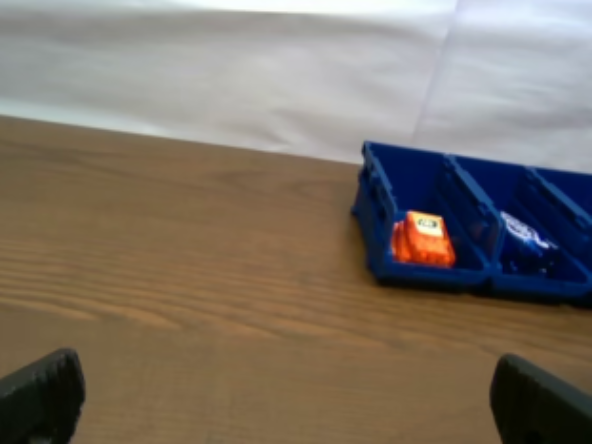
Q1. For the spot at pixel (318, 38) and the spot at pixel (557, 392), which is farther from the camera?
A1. The spot at pixel (318, 38)

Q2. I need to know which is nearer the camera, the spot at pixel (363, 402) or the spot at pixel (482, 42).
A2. The spot at pixel (363, 402)

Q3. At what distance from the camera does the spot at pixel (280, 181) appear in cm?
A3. ~54.3 cm

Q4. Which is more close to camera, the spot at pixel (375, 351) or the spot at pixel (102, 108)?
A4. The spot at pixel (375, 351)

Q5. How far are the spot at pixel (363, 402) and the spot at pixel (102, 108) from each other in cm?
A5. ~50.7 cm

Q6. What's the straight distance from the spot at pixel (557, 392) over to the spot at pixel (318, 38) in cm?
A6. ~52.4 cm

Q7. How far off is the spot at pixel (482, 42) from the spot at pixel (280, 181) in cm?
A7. ~30.6 cm

